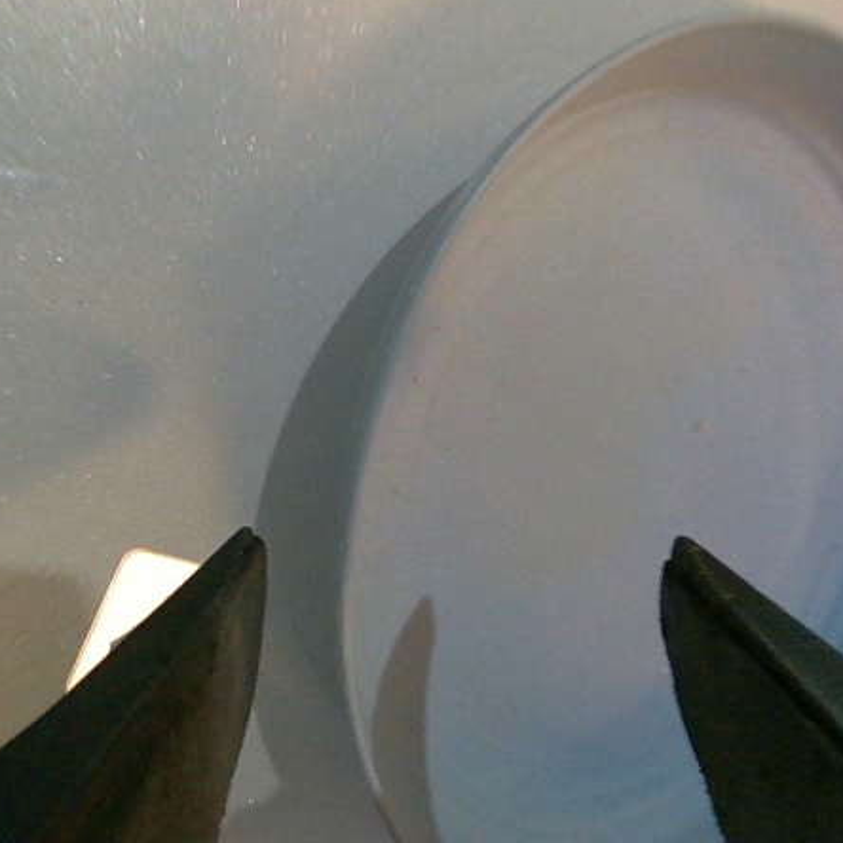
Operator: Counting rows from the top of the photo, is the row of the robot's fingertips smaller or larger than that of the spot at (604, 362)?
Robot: larger
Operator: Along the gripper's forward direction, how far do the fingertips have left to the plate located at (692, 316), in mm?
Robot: 84 mm
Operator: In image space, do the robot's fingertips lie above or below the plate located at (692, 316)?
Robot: below
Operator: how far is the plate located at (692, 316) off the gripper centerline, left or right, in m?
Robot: 0.060 m right
